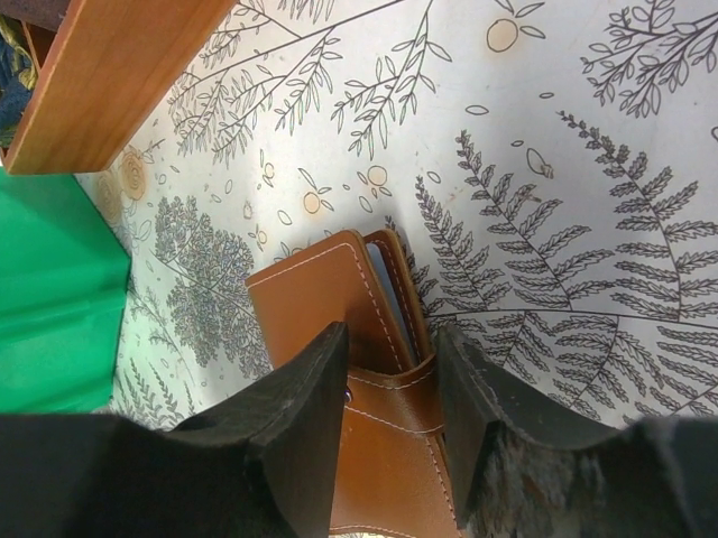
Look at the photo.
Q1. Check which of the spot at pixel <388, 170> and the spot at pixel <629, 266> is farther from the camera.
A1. the spot at pixel <388, 170>

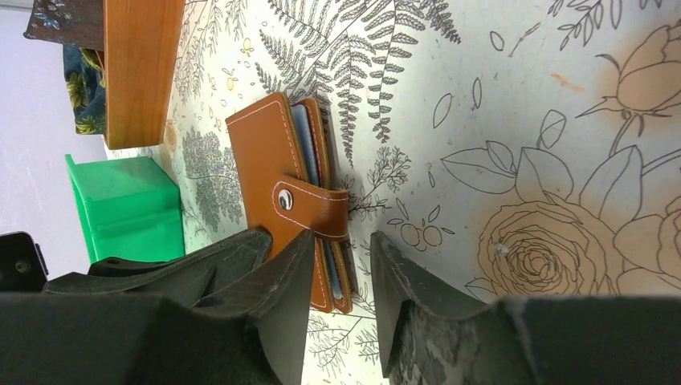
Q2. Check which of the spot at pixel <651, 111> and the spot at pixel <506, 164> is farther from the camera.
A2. the spot at pixel <506, 164>

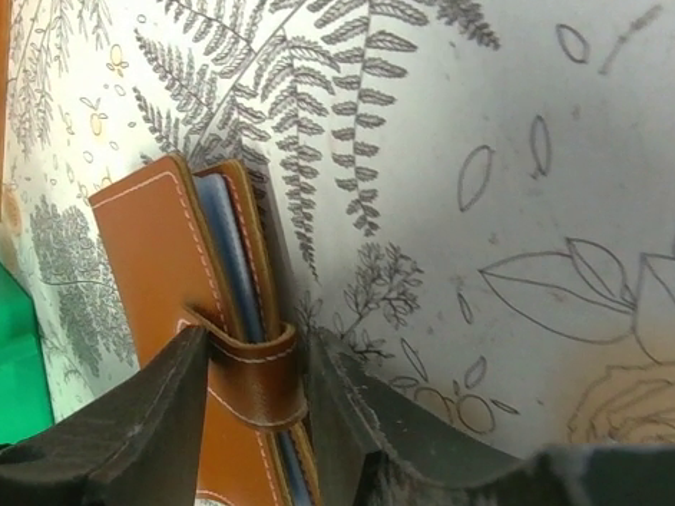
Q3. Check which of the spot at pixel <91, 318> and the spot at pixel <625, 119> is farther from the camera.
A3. the spot at pixel <91, 318>

